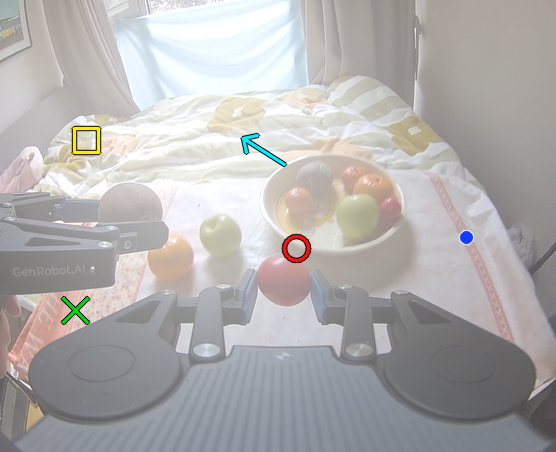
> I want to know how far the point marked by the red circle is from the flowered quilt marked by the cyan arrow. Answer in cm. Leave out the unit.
67.3
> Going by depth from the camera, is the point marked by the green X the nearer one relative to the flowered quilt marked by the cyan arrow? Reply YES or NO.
YES
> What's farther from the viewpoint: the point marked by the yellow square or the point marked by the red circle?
point marked by the yellow square
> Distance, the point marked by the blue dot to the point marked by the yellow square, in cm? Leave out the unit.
154.1
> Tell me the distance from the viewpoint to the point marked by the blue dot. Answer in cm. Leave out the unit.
30.0
